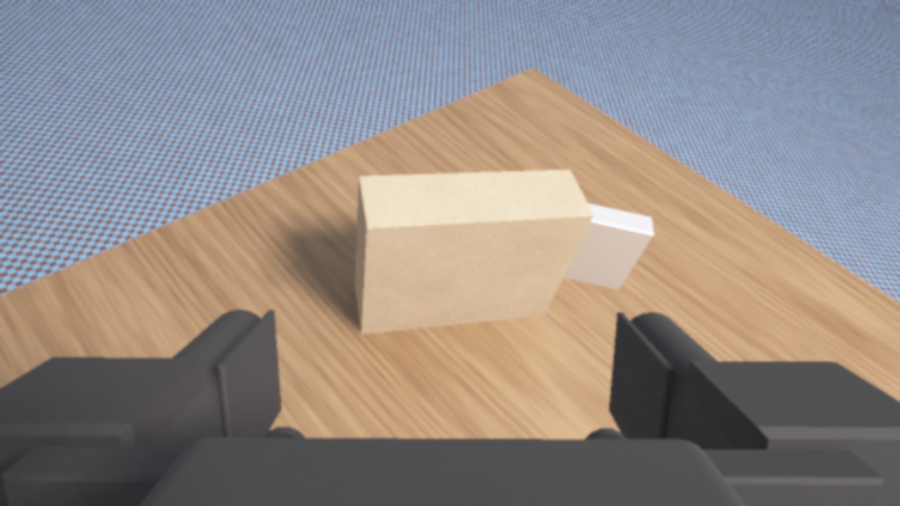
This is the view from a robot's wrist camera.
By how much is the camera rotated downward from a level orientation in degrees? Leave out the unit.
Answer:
48
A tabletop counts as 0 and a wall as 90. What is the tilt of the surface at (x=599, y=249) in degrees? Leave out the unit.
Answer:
90
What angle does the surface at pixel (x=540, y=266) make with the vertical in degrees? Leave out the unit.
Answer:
0
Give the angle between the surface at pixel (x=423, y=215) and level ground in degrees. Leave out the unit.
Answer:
0
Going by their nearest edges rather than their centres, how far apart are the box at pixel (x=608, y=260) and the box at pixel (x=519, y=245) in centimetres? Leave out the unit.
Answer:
2.9
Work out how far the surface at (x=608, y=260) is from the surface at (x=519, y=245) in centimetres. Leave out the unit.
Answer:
13.8
